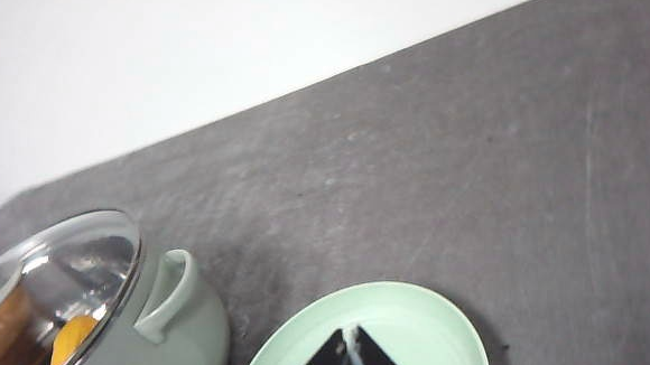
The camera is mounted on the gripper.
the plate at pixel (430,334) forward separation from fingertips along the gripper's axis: 21cm
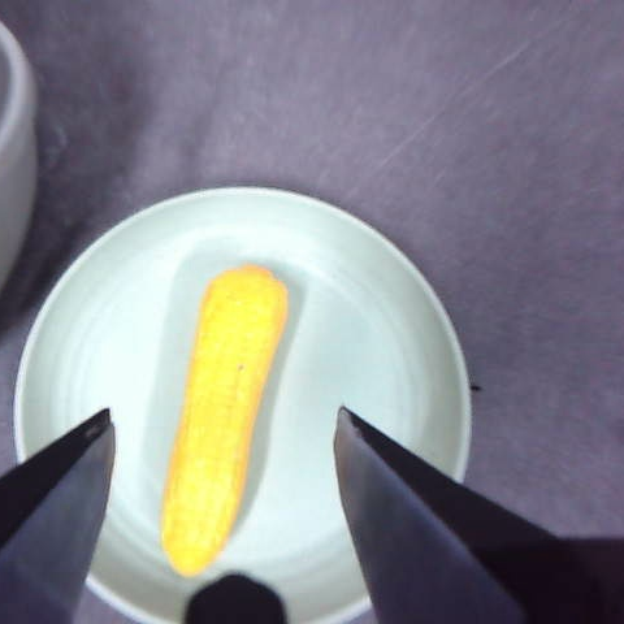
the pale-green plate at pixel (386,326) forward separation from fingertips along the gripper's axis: 14cm
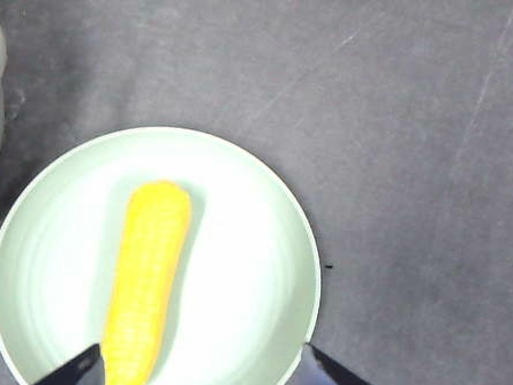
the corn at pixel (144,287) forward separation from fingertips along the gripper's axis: 15cm
